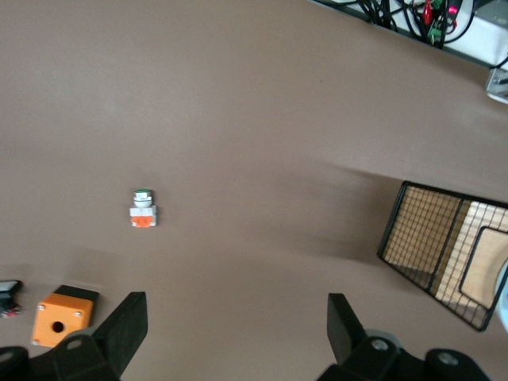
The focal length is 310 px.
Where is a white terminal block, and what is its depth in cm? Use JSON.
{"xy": [144, 212], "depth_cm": 52.3}
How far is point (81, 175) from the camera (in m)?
0.527
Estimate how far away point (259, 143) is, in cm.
54.7
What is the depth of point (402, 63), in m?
0.547
